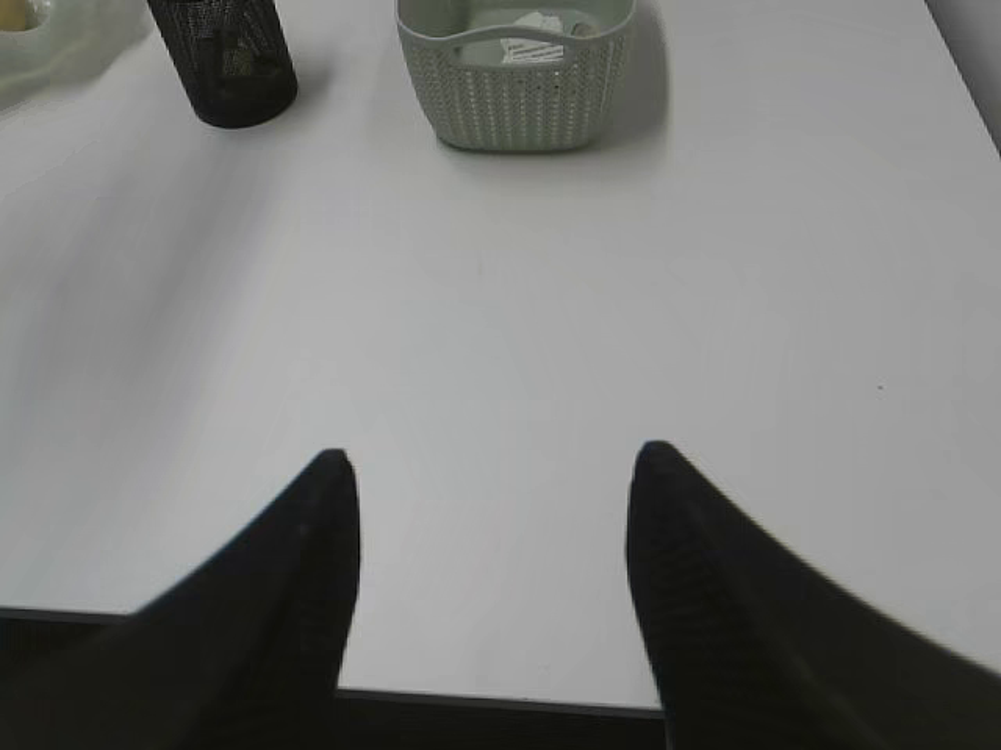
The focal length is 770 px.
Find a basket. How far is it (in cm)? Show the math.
Location: (516, 86)
Endpoints: (410, 76), (621, 76)
Span in the image = 621 - 410 = 211 px
Real span ~ 13.2 cm
Distance = focal length * real span / span in the image = 770 * 13.2 / 211 = 48.2 cm
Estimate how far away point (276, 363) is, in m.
0.425
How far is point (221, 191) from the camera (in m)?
0.513
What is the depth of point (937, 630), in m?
0.325
